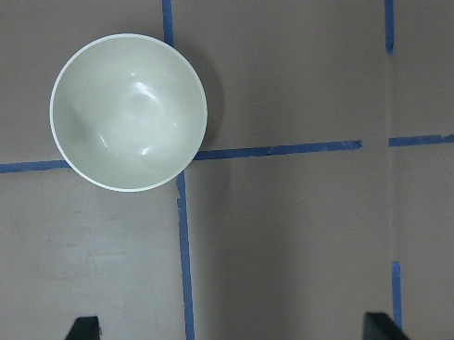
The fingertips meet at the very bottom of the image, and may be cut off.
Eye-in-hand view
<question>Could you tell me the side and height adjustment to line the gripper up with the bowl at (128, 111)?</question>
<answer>left: 8.9 centimeters and up: 8.5 centimeters</answer>
